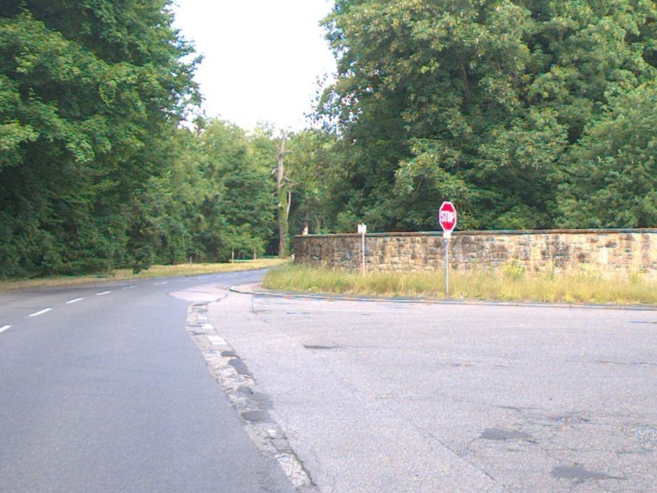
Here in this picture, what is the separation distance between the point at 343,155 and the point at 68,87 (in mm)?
26464

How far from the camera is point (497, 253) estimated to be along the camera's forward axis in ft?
139

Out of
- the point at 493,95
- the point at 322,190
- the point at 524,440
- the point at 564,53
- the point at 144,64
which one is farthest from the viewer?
the point at 322,190

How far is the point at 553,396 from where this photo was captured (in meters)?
11.3

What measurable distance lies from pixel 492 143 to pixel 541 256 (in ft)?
49.4

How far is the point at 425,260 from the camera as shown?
44.2 meters

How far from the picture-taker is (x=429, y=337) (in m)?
17.5

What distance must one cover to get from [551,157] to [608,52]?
21.7 ft

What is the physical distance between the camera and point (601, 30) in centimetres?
5690

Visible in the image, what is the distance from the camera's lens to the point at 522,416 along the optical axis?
33.0 ft

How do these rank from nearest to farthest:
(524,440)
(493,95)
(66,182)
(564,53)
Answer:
(524,440) → (66,182) → (493,95) → (564,53)

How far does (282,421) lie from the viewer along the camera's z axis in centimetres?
963

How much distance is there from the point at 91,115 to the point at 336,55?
27295 millimetres

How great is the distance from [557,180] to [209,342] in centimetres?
4166

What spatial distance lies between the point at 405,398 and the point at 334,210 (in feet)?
193

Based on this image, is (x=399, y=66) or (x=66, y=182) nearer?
(x=66, y=182)

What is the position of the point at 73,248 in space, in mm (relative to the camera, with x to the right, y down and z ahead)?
(-12094, 82, 53731)

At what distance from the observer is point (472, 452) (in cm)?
839

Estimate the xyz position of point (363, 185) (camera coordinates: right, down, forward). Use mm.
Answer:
(2106, -3578, 68157)

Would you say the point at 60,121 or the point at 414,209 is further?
the point at 414,209

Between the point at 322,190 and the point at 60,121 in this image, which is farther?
the point at 322,190

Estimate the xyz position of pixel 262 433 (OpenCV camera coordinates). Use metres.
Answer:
(-0.52, 1.40, 8.85)

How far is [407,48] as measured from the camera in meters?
62.6
